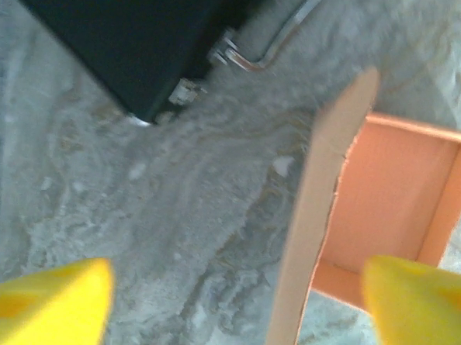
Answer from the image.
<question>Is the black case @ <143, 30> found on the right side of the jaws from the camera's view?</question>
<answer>no</answer>
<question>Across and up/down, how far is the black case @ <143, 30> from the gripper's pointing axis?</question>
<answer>The gripper should go 2.9in to the left and 2.4in up.</answer>
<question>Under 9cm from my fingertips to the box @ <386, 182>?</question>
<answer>no</answer>
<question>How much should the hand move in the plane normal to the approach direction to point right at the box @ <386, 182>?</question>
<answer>In the gripper's frame, pointing the fingers straight at the box @ <386, 182> calls for a shift of 5.0in to the right and 2.2in down.</answer>
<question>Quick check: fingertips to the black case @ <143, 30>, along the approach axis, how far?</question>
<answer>7.8in ahead.</answer>
